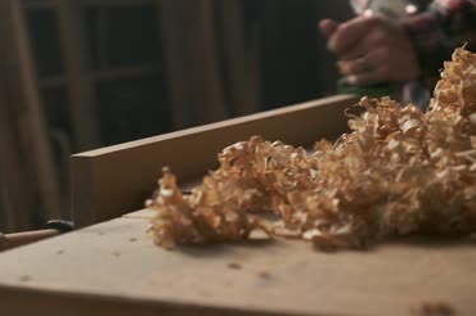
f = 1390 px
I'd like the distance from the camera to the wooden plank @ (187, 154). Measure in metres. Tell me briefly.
The depth at the wooden plank @ (187, 154) is 1.70 metres.
